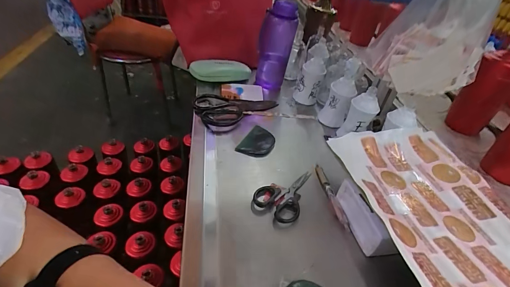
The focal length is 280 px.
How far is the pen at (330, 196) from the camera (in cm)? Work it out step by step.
Opposite edges: (316, 164), (348, 230)
Actual size across the line of sight: about 12.0 cm
Size in pixels = sqrt((348 - 316)^2 + (230 - 164)^2) = 73 px
Depth = focal length * actual size / size in pixels = 280 * 12.0 / 73 = 46.0 cm
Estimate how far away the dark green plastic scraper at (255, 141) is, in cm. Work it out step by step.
Opposite edges: (267, 130), (246, 155)
Actual size across the line of sight: about 6.2 cm
Size in pixels = sqrt((267 - 246)^2 + (155 - 130)^2) = 33 px
Depth = focal length * actual size / size in pixels = 280 * 6.2 / 33 = 52.6 cm
